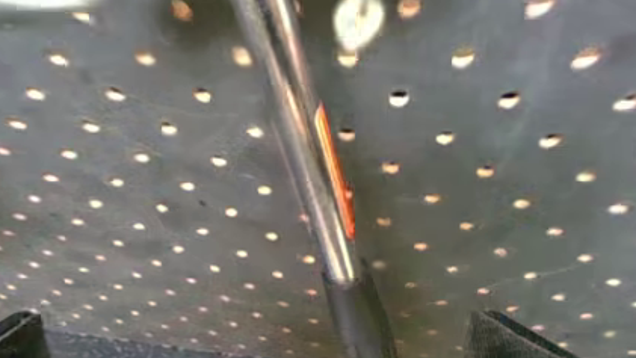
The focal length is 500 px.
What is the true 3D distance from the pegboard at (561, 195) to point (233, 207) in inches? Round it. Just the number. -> 4
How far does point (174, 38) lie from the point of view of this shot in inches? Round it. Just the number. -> 5
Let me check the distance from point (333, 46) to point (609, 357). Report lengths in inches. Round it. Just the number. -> 8
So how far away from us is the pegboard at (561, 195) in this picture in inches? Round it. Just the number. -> 6
